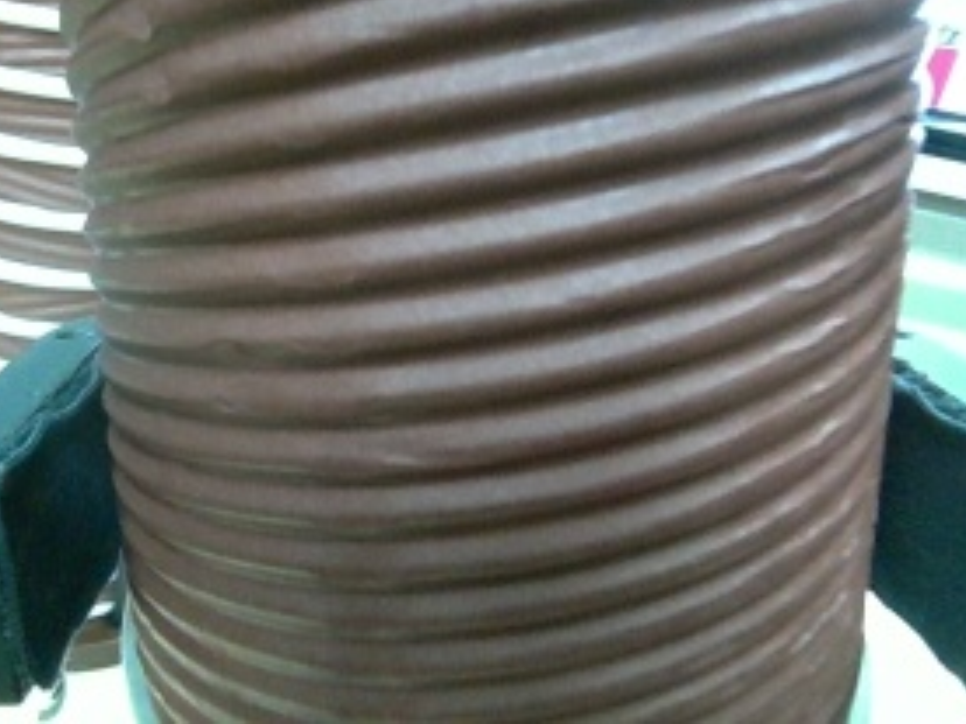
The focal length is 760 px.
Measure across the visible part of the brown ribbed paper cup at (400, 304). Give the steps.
Real size ≈ 6.5 cm
Endpoints: (103, 304), (894, 304)
Apparent size = 894 - 103 = 791 px
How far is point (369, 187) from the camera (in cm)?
5.0
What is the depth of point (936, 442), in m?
0.07
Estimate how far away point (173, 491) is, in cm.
6.2
